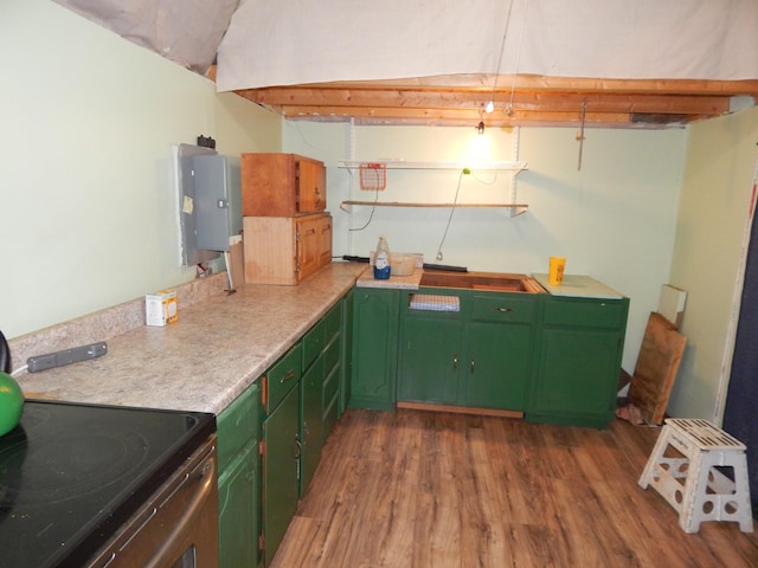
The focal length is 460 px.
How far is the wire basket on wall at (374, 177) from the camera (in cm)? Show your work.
Opposite edges: (372, 162), (372, 190)
Physical size ~ 21.4 cm
Size in the image = 190 - 162 = 28 px
Distance = focal length * physical size / size in the image = 460 * 21.4 / 28 = 351.6 cm
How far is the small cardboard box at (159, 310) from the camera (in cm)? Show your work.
Opposite edges: (161, 291), (161, 327)
Physical size ~ 14.0 cm
Size in the image = 327 - 291 = 36 px
Distance = focal length * physical size / size in the image = 460 * 14.0 / 36 = 178.9 cm
